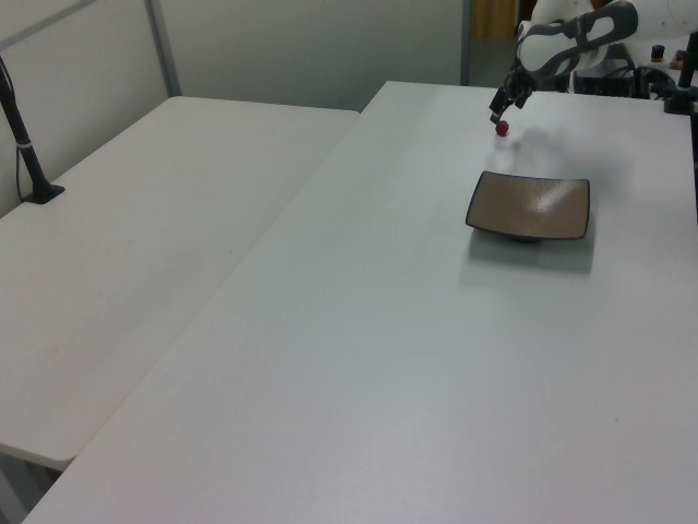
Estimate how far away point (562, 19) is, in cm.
131.8
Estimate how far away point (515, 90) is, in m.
1.481
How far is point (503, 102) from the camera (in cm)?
148.2
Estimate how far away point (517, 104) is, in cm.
160.1
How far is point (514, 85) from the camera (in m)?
1.479
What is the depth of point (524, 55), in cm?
129.0
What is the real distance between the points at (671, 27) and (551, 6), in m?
0.279
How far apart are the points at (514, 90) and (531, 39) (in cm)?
22.0
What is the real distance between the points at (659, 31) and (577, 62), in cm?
19.2
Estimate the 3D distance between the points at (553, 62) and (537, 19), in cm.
15.3
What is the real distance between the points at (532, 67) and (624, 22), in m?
0.200
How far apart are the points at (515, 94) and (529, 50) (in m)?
0.228
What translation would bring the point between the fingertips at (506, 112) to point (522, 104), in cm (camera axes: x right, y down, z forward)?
4.1, -2.2, 0.6
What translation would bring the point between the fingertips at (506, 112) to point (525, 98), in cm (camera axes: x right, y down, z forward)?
4.2, -3.2, -0.6
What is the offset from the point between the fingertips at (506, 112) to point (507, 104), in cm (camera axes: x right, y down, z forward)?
-1.5, -0.3, -7.3
